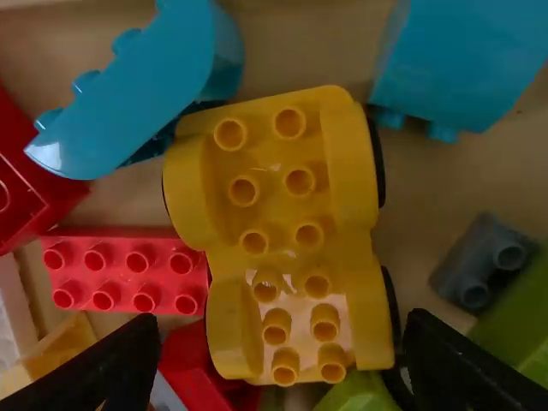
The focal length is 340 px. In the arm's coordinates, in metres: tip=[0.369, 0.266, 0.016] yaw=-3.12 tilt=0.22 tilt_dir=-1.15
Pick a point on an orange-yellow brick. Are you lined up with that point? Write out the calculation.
Orange-yellow brick: pixel (271, 180)
Going straight down, the gripper lands at: (286, 302)
Gap right in the image ≈ -0.005 m
Gap up in the image ≈ 0.040 m
Image right, in the arm's axes = (cos(yaw), sin(yaw)) = (cos(-3.12), sin(-3.12)) = (-1.000, -0.022)
Image up, in the arm's axes = (-sin(yaw), cos(yaw)) = (0.022, -1.000)
Move = gap right · image right + gap up · image up = -0.005 · (-1.000, -0.022) + 0.040 · (0.022, -1.000) = (0.006, -0.040) m
New position = tip + move = (0.369, 0.266) + (0.006, -0.040) = (0.375, 0.226) m
Distance to move = √(0.006² + (-0.040)²) = 0.040 m
Lined up (within 0.02 m)? 0.040 ≥ 0.02, so no
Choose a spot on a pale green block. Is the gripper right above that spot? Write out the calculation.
Pale green block: pixel (362, 391)
Going straight down, the gripper lands at: (286, 302)
Gap right in the image ≈ 0.024 m
Gap up in the image ≈ -0.028 m
Image right, in the arm's axes = (cos(yaw), sin(yaw)) = (cos(-3.12), sin(-3.12)) = (-1.000, -0.022)
Image up, in the arm's axes = (-sin(yaw), cos(yaw)) = (0.022, -1.000)
Move = gap right · image right + gap up · image up = 0.024 · (-1.000, -0.022) + (-0.028) · (0.022, -1.000) = (-0.025, 0.027) m
New position = tip + move = (0.369, 0.266) + (-0.025, 0.027) = (0.344, 0.293) m
Distance to move = √((-0.025)² + 0.027²) = 0.037 m
Lined up (within 0.02 m)? 0.037 ≥ 0.02, so no
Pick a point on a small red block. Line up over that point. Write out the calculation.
Small red block: pixel (116, 270)
Going straight down, the gripper lands at: (286, 302)
Gap right in the image ≈ -0.065 m
Gap up in the image ≈ 0.003 m
Image right, in the arm's axes = (cos(yaw), sin(yaw)) = (cos(-3.12), sin(-3.12)) = (-1.000, -0.022)
Image up, in the arm's axes = (-sin(yaw), cos(yaw)) = (0.022, -1.000)
Move = gap right · image right + gap up · image up = -0.065 · (-1.000, -0.022) + 0.003 · (0.022, -1.000) = (0.065, -0.002) m
New position = tip + move = (0.369, 0.266) + (0.065, -0.002) = (0.434, 0.264) m
Distance to move = √(0.065² + (-0.002)²) = 0.065 m
Lined up to begin with (within 0.02 m)? 0.065 ≥ 0.02, so no
